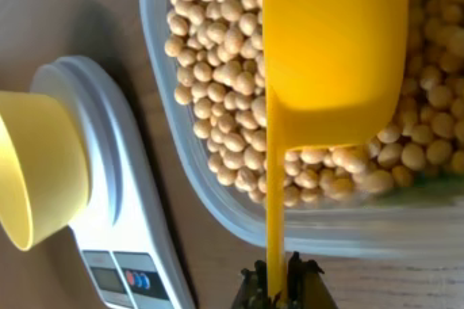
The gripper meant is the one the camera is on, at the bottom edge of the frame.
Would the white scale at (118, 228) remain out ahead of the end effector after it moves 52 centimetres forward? no
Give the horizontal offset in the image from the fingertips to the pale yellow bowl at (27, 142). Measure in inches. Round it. left 6 inches
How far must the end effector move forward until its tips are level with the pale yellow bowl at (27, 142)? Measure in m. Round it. 0.18 metres
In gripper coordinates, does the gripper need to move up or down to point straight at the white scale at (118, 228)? down
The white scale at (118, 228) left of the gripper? yes
